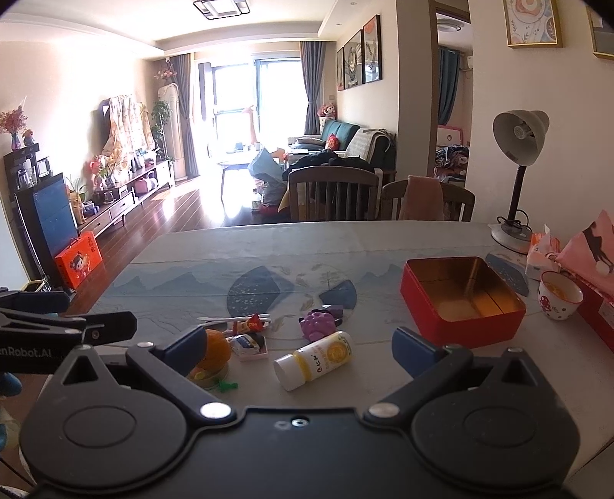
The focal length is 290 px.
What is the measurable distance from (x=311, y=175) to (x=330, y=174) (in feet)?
0.320

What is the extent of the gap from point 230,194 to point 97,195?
1671mm

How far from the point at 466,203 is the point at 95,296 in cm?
243.9

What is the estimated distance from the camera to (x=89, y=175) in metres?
2.453

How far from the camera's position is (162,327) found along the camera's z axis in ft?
1.471

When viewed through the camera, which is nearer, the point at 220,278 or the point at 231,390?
the point at 231,390

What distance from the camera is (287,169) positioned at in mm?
2500

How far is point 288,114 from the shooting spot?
14.479ft

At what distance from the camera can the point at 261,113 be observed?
4379 mm

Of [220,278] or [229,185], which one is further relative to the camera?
[229,185]

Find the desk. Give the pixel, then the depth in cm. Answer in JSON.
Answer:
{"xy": [383, 245], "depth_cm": 68.8}

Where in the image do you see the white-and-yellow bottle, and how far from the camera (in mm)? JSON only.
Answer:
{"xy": [314, 359], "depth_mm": 343}

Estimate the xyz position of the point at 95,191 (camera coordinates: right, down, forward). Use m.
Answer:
(-2.306, -0.793, 2.506)

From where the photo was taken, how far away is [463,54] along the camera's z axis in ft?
11.208

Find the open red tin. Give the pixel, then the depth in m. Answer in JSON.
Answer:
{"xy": [462, 303], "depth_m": 0.484}

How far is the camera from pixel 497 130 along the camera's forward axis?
0.523 metres

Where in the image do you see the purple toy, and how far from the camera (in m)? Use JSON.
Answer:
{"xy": [316, 324], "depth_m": 0.399}

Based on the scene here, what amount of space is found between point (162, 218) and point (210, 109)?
232.4 centimetres

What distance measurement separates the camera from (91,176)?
2.469 meters

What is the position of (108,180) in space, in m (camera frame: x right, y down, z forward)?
(-2.235, -0.951, 2.656)

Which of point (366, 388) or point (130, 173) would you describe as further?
point (130, 173)
